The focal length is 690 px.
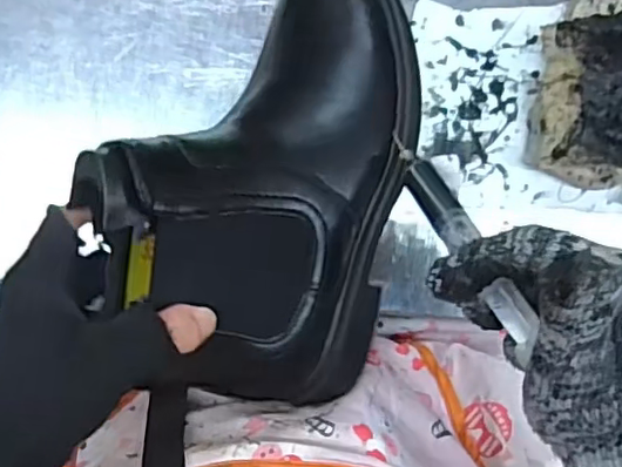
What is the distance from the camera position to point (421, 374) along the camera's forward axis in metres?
0.458

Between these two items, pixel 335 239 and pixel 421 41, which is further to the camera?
pixel 421 41

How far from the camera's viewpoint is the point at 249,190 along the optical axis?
336mm

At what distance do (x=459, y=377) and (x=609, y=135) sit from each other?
182 mm

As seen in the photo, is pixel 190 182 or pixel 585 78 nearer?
pixel 190 182

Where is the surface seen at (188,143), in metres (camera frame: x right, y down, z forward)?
(-0.056, -0.040, 0.325)

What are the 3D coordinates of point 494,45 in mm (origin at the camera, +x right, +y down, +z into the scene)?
(118, -119, 464)

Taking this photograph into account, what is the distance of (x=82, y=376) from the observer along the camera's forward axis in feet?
0.981

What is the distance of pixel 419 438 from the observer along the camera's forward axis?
1.329ft

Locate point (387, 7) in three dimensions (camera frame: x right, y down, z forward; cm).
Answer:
(4.1, -11.9, 38.9)

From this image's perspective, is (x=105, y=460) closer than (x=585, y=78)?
Yes

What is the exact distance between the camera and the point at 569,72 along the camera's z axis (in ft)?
1.355

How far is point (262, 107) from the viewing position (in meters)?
0.362

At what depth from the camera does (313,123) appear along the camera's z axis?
1.201 ft

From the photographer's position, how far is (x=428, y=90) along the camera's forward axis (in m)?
0.459

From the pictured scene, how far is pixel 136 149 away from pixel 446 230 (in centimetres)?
14.9

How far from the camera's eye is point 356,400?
389 millimetres

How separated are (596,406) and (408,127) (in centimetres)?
17.8

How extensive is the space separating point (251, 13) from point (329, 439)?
265 millimetres

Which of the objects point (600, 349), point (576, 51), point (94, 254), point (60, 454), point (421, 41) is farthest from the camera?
point (421, 41)

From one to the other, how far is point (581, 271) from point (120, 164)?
0.612 feet

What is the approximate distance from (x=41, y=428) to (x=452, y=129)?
31.0cm

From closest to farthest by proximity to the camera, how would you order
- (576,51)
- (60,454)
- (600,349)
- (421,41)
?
(600,349) < (60,454) < (576,51) < (421,41)
